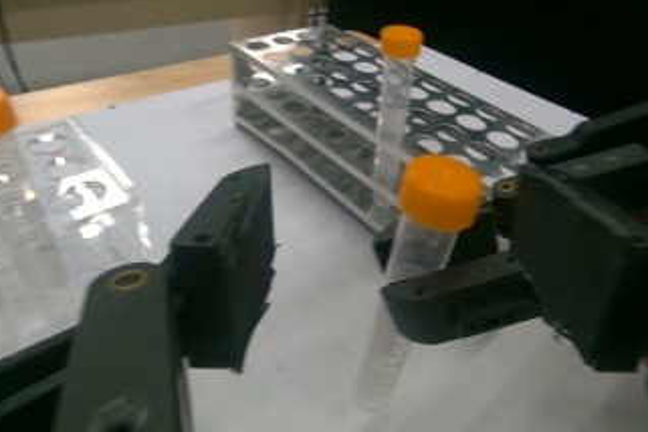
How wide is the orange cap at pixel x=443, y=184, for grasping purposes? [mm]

20

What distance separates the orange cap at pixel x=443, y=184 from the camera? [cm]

11.2

